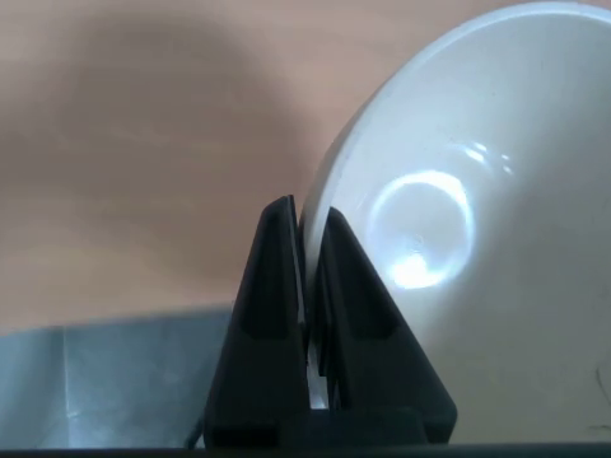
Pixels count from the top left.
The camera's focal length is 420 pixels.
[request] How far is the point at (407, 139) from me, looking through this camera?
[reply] 16.0 cm
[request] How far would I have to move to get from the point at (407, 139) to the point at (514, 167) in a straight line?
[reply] 5.2 cm
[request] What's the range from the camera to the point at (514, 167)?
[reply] 17.9 cm
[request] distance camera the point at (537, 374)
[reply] 16.5 cm
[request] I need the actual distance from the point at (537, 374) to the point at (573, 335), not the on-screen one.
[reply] 2.2 cm
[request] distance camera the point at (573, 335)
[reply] 17.1 cm
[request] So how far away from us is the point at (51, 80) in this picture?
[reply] 20.2 cm
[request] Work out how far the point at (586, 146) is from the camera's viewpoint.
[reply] 17.0 cm
